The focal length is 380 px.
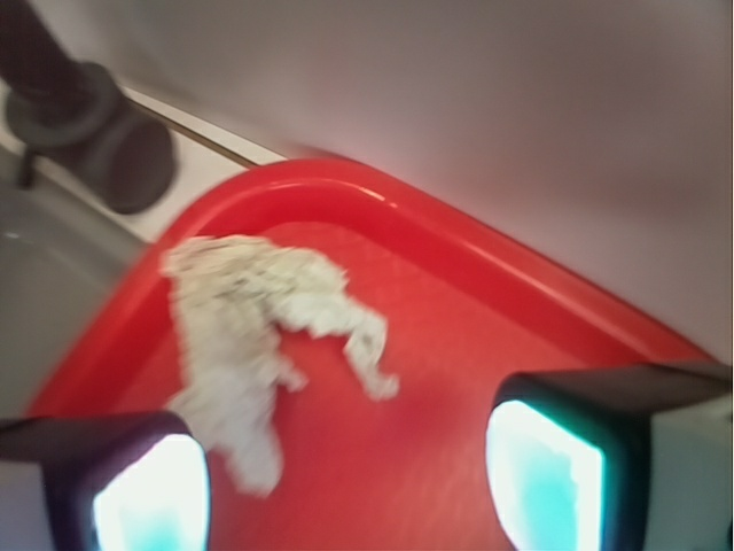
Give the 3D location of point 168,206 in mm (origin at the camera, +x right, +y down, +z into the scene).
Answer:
(-74, -31, 153)

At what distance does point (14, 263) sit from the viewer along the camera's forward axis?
14.9 cm

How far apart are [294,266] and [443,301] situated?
5.5 centimetres

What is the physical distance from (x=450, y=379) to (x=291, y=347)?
56mm

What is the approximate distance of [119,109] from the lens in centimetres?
12.3

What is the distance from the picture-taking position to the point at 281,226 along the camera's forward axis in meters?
0.150

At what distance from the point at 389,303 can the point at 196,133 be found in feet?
0.376

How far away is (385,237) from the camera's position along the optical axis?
0.472 feet

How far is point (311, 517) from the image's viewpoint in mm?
117

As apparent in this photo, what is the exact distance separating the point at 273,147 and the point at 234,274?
0.216 ft

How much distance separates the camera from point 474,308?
5.40 inches

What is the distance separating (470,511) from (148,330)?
124mm

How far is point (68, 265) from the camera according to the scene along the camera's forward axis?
14.8cm

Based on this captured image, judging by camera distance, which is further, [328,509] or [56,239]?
[56,239]

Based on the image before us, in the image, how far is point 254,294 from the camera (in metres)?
0.124

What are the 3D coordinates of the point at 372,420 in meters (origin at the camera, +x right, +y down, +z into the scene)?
(0.008, 0.046, 0.125)

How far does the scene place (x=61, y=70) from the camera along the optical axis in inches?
4.11

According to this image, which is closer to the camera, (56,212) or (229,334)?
(229,334)

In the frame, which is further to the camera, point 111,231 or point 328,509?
point 111,231

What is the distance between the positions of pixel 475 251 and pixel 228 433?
99mm

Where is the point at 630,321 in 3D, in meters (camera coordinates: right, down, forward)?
(0.098, 0.014, 0.126)
